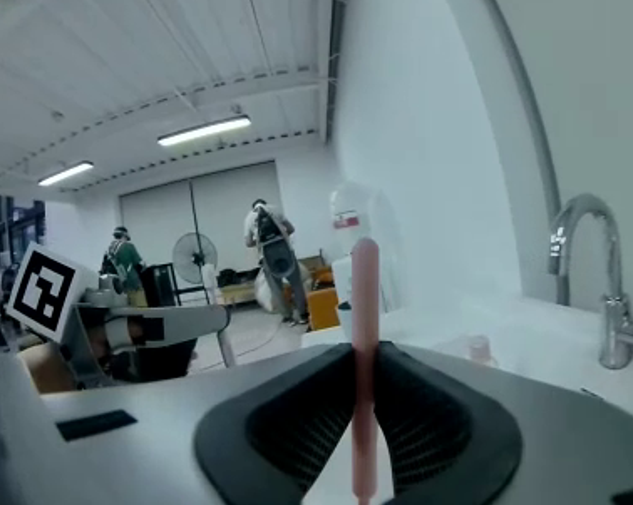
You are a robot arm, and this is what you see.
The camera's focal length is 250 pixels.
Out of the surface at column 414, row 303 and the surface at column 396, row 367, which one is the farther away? The surface at column 414, row 303.
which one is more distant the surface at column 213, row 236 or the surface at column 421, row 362 The surface at column 213, row 236.
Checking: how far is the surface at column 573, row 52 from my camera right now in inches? 9.8 inches.
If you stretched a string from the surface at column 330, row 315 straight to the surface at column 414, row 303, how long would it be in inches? 42.5 inches.
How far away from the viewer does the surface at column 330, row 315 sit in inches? 89.9 inches.
